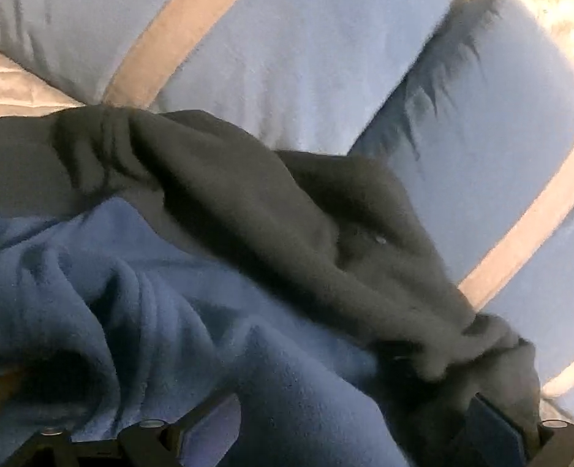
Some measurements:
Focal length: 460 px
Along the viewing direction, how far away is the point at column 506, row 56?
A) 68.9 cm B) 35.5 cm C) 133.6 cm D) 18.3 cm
B)
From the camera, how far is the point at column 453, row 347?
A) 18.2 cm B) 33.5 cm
B)
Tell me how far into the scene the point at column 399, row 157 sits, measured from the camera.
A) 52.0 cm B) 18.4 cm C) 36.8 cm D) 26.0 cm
C)
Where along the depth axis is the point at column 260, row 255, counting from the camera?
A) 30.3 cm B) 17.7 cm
A)
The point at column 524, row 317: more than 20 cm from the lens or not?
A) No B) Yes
B)
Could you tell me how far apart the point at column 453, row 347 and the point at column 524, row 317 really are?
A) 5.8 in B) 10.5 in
A)
